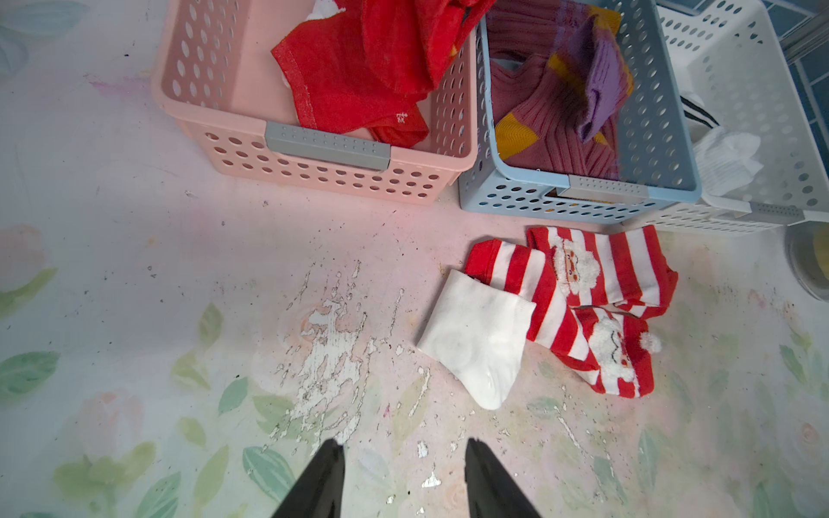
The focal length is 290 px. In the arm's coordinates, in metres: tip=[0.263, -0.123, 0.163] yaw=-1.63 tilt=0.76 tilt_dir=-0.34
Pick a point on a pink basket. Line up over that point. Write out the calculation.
Pink basket: at (220, 87)
Going straight down, the gripper lands at: (357, 390)
Gap right in the picture ≈ -0.126 m
Gap up in the picture ≈ 0.231 m
Picture right, in the arm's axes = (cos(yaw), sin(yaw)) = (cos(-1.63), sin(-1.63)) = (-0.059, -0.998)
Picture up, in the arm's axes = (-sin(yaw), cos(yaw)) = (0.998, -0.059)
Move = gap right * picture right + gap up * picture up = -0.126 * (-0.059, -0.998) + 0.231 * (0.998, -0.059) = (0.238, 0.112) m
Goal = tip + move = (0.263, -0.123) + (0.238, 0.112) = (0.501, -0.011) m
Distance to move = sqrt(0.238^2 + 0.112^2) = 0.263 m
Lined up already (within 0.02 m)? 0.263 >= 0.02, so no
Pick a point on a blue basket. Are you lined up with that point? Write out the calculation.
Blue basket: at (657, 166)
Going straight down, the gripper lands at: (357, 390)
Gap right in the picture ≈ 0.287 m
Gap up in the picture ≈ 0.198 m
Picture right, in the arm's axes = (cos(yaw), sin(yaw)) = (cos(-1.63), sin(-1.63)) = (-0.059, -0.998)
Picture up, in the arm's axes = (-sin(yaw), cos(yaw)) = (0.998, -0.059)
Move = gap right * picture right + gap up * picture up = 0.287 * (-0.059, -0.998) + 0.198 * (0.998, -0.059) = (0.181, -0.298) m
Goal = tip + move = (0.263, -0.123) + (0.181, -0.298) = (0.444, -0.421) m
Distance to move = sqrt(0.181^2 + (-0.298)^2) = 0.349 m
Lined up (within 0.02 m)? 0.349 >= 0.02, so no
